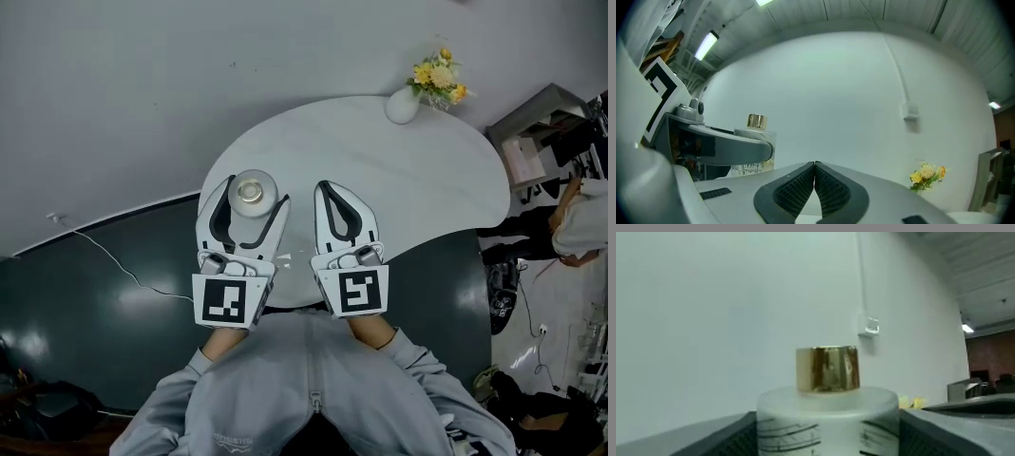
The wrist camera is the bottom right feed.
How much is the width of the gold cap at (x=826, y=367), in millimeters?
Around 27 millimeters, I'd say.
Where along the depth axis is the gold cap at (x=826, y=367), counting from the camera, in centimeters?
It's about 7.7 centimeters away.
